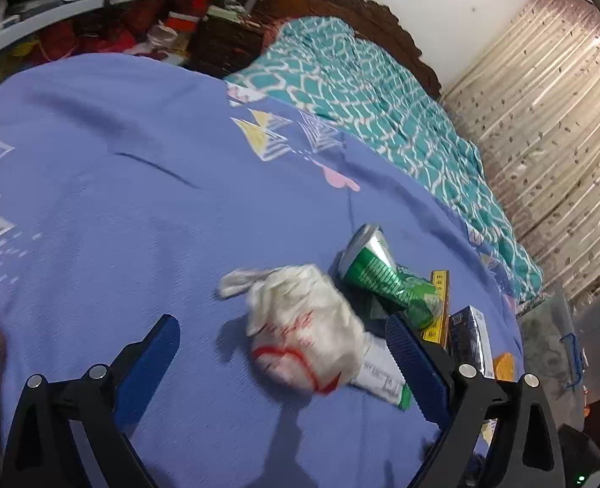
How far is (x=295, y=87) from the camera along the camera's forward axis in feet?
1.692

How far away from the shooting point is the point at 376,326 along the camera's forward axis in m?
0.224

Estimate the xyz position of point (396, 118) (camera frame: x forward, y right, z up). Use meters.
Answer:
(1.021, 0.439, 0.561)

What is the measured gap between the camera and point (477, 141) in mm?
1489

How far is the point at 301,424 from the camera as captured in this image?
0.471 ft

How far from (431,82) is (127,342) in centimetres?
257.6

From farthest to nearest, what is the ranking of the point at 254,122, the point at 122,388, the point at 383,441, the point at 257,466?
the point at 254,122, the point at 383,441, the point at 257,466, the point at 122,388

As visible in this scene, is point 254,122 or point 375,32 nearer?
point 254,122

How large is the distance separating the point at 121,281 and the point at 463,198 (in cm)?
92.4

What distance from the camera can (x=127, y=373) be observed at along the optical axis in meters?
0.062

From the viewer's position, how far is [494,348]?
369mm

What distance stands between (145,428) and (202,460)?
3.6cm

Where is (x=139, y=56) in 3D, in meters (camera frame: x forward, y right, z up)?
(0.304, -0.275, 0.331)

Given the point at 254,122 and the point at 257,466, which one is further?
the point at 254,122

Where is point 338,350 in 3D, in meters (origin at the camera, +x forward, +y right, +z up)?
(0.133, 0.021, -0.058)

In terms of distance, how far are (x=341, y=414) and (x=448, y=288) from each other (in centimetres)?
18.4

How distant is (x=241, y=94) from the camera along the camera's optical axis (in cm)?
37.5

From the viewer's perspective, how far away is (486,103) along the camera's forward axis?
1.431 m

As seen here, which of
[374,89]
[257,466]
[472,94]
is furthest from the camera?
[472,94]

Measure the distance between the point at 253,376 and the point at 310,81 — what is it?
69.9 cm

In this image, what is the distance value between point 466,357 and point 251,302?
270 millimetres

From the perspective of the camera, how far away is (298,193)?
0.926 feet
